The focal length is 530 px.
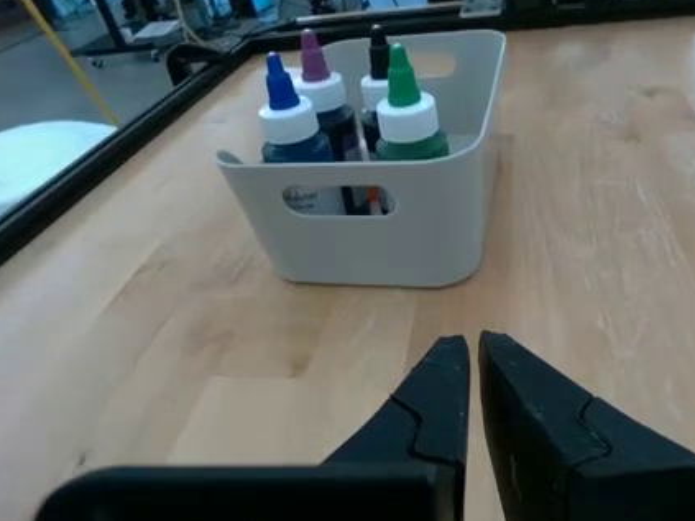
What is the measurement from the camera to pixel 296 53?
2.316ft

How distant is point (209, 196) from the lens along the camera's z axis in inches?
16.89

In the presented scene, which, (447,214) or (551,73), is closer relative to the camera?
(447,214)

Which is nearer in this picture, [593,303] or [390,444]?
[390,444]

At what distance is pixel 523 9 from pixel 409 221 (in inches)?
19.48

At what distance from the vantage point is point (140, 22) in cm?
430.5

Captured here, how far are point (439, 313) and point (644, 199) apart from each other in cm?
15.4

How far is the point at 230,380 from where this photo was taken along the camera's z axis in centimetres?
26.7

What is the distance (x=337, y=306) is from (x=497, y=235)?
0.104 metres

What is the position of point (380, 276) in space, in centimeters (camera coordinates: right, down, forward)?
(1.8, 0.9, 28.7)

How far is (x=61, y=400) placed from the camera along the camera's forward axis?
11.14 inches

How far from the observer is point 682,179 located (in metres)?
0.313

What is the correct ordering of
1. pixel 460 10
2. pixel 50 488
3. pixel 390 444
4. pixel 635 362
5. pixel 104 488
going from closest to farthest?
pixel 104 488, pixel 390 444, pixel 635 362, pixel 50 488, pixel 460 10

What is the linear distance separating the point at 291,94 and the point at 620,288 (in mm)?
189

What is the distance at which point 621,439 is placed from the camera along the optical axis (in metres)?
0.060

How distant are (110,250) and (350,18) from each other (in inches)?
19.47

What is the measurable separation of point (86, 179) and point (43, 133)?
3.220 ft

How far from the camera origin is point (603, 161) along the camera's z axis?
351 millimetres

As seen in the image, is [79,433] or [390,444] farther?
[79,433]

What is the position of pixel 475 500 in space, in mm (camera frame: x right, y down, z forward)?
(47, 87, 189)

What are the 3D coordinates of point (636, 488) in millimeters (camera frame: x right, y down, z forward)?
(25, 20, 44)

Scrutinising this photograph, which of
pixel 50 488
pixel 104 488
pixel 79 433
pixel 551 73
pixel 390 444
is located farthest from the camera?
pixel 551 73

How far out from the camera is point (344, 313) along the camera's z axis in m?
0.287
